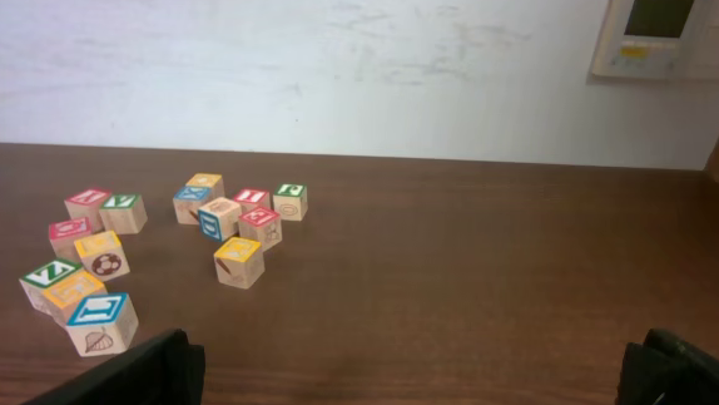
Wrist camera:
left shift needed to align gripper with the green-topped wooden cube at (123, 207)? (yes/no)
yes
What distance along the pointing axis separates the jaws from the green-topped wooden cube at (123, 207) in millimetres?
293 millimeters
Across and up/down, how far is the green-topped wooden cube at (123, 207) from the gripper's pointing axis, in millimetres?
270 millimeters left; 98 millimeters down
